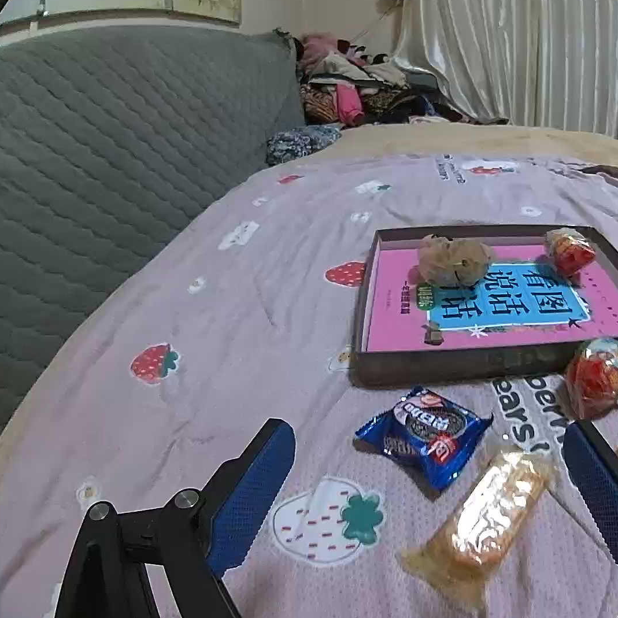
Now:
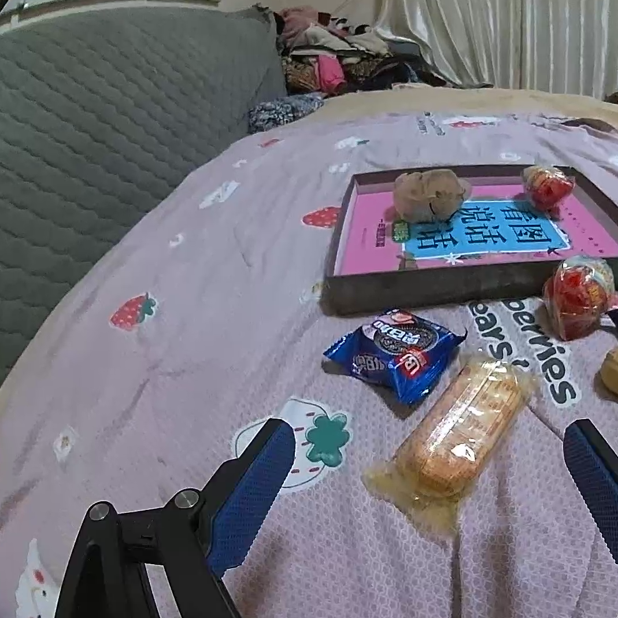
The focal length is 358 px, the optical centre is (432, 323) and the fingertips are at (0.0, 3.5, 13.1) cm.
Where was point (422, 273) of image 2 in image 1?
[449, 352]
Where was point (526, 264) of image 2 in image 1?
[549, 345]
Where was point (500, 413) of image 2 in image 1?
[524, 503]
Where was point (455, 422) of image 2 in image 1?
[483, 511]
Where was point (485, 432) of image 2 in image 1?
[510, 521]
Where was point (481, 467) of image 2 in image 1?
[506, 552]
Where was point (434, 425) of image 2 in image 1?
[465, 516]
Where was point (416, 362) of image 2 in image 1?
[446, 448]
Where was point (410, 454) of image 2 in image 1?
[443, 542]
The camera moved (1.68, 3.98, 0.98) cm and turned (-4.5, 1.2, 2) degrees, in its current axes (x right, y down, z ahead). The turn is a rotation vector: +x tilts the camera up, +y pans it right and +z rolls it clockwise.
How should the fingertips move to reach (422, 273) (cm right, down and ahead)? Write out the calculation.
Match in image 1: (449, 352)
Lens distortion: small
Corrected for the turn = (449, 352) rotated by (4.5, -1.2, -2) degrees = (442, 323)
Parallax in y = 323 - 273 = 50 px
Pixels from centre = 323 - 323 = 0 px
Depth = (focal length × move down - pixels from centre × move ahead) / parallax = (358 × 3.98 - 0 × 0.98) / 50 = (1424.84 - 0) / 50 = 1424.84 / 50 = 28.5 cm
Right of the camera = (x - centre x) × depth / focal length = (422 - 432) × 28.5 / 358 = -0.8 cm
Down from the camera = (y - centre y) × depth / focal length = (273 - 323) × 28.5 / 358 = -4.0 cm
Offset = (right, down, depth) - fingertips = (-0.8, -4.0, 28.5) - (0.0, 3.5, 13.1) = (-0.8, -7.5, 15.4) cm
Between the fingers? no
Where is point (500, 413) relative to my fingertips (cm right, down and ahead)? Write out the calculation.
Match in image 1: (524, 503)
Lens distortion: too large to triangulate
Depth ≈ 18.2 cm
Right of the camera ≈ 3.6 cm
Down from the camera ≈ 4.7 cm
Offset = (right, down, depth) - fingertips = (3.6, 4.7, 18.2) - (0.0, 3.5, 13.1) = (3.6, 1.2, 5.1) cm
Between the fingers? no
